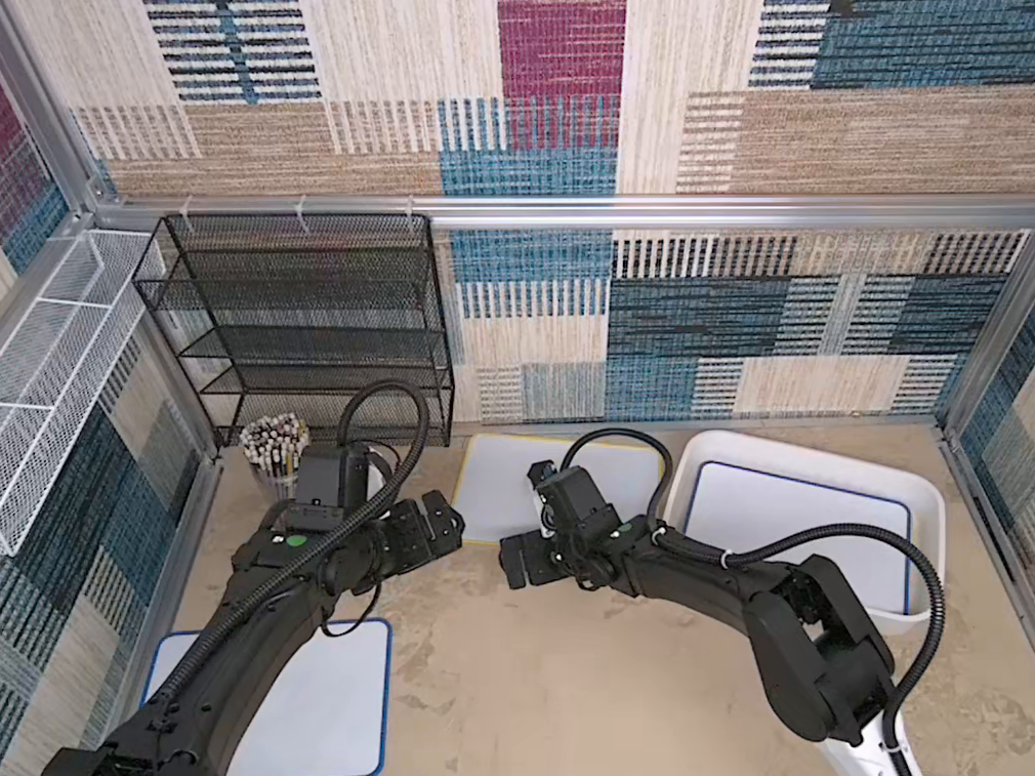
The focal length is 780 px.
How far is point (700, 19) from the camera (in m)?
0.807
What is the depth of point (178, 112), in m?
0.873
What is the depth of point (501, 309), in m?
1.109
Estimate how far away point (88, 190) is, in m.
0.916
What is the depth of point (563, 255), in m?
1.045
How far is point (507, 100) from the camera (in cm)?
87.4
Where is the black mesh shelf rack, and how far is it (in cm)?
(331, 320), 110.8 cm
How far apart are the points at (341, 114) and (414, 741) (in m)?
0.729
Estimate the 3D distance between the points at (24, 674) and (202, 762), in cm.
53.0
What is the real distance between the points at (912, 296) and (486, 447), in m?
0.656
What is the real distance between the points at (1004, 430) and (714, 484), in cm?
44.0
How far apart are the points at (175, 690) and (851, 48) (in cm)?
89.8
